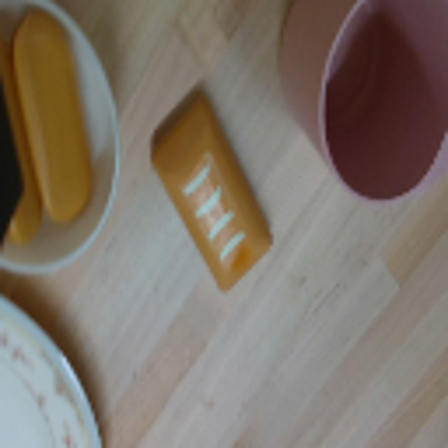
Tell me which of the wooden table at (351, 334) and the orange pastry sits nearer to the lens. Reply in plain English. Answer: I'd say the orange pastry.
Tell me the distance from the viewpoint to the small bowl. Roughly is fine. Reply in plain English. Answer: Looks like 29 cm.
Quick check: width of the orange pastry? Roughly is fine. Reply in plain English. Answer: Just about 5 cm.
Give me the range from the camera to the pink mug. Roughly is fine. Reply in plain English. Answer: Roughly 31 cm from the viewpoint.
